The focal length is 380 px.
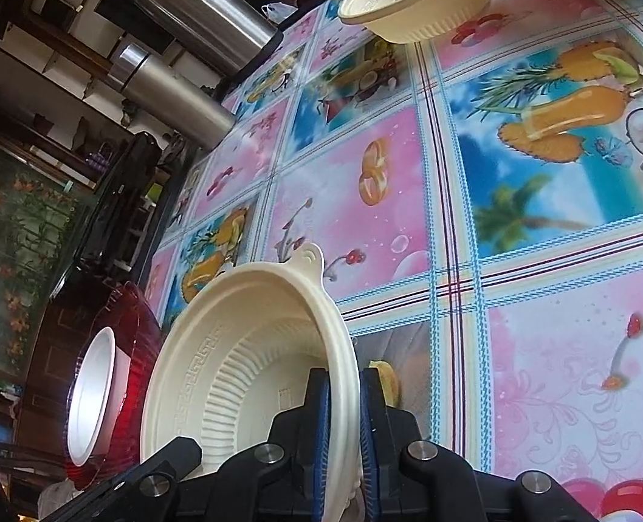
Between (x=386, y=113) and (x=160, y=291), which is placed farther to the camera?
(x=160, y=291)

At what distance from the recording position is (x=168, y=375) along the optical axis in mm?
177

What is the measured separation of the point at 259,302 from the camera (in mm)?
166

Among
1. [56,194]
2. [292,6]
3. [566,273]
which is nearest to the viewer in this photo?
[566,273]

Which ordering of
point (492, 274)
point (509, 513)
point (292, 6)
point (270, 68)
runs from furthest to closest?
point (292, 6), point (270, 68), point (492, 274), point (509, 513)

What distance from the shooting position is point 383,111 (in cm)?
24.1

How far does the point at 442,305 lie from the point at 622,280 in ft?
0.243

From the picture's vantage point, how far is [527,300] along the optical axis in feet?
0.401

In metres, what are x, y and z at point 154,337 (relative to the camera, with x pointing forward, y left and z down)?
(0.268, 0.132, 0.058)

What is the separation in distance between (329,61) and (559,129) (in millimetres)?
287

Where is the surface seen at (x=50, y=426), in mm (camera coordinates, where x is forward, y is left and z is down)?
(1962, 1967, 1141)

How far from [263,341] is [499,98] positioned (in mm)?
179

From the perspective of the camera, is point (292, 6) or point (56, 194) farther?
point (56, 194)

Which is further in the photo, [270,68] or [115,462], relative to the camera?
[270,68]

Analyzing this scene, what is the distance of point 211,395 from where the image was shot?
17.9 centimetres

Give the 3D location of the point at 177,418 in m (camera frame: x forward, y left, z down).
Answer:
(0.171, 0.076, 0.081)

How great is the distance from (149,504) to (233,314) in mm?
117

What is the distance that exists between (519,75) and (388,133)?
90 millimetres

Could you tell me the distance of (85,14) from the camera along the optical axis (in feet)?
6.387

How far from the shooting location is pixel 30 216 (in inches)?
97.57

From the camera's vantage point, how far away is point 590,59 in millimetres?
141

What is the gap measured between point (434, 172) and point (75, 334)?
10.108ft

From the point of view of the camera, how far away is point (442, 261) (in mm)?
157
